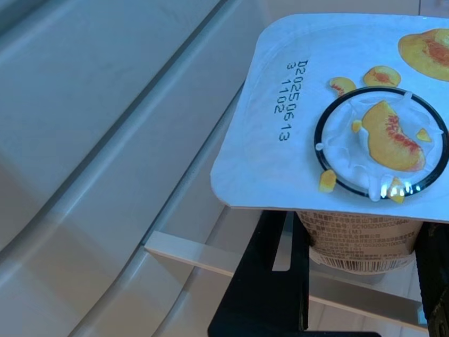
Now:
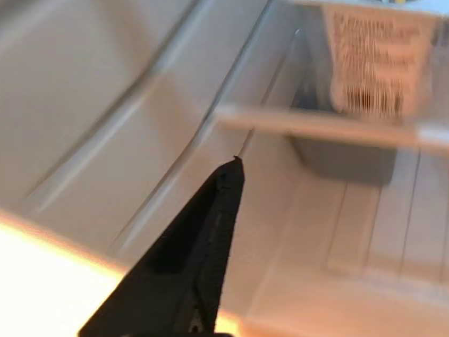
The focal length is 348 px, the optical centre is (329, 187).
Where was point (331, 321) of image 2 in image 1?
out of view
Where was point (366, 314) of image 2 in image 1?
out of view
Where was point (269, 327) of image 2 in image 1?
out of view
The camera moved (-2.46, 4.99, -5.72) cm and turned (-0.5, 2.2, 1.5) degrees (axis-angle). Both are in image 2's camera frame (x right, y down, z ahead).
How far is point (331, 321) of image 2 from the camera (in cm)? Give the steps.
Match in image 1: out of view, so can't triangulate
Depth ~ 26.9 cm
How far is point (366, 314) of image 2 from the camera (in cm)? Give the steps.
Match in image 1: out of view, so can't triangulate
Depth ~ 26.7 cm
